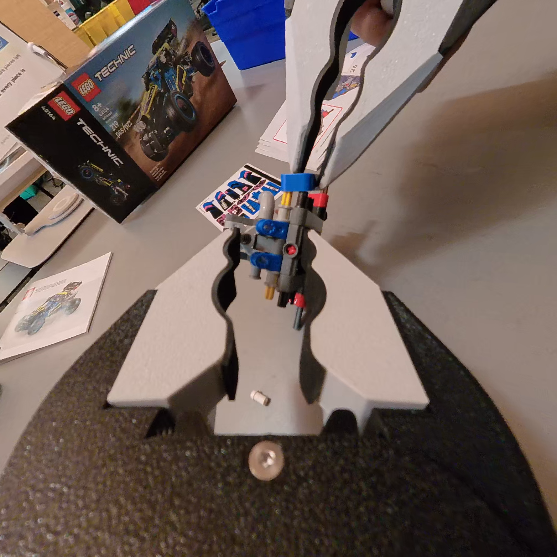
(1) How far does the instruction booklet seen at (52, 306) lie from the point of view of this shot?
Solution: 0.31 metres
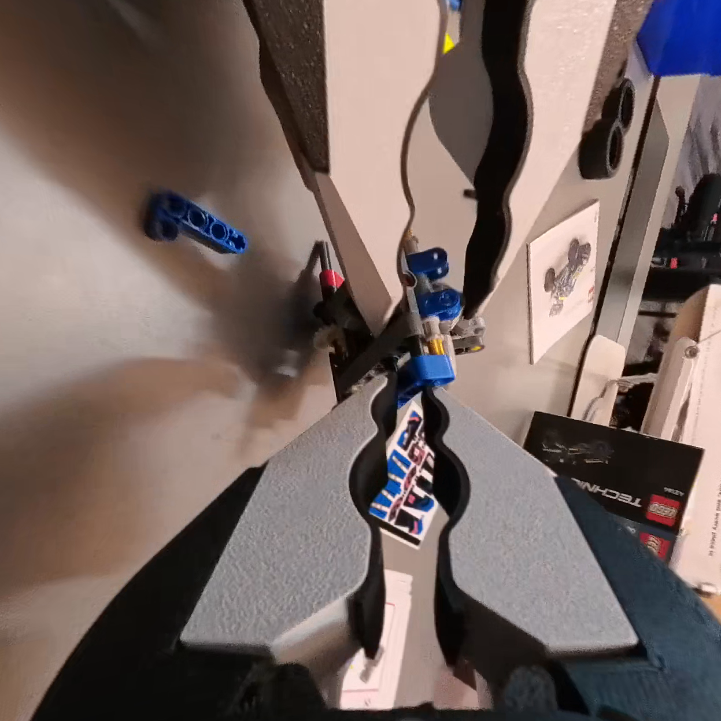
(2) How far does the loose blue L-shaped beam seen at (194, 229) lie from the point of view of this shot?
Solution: 0.17 metres
